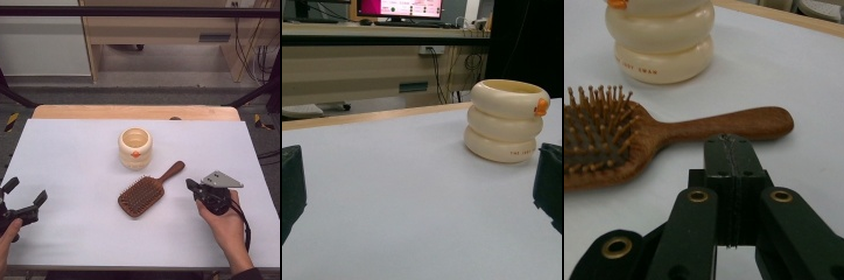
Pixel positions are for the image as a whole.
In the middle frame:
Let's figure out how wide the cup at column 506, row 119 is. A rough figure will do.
About 10 cm.
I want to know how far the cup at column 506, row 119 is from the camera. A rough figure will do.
About 33 cm.
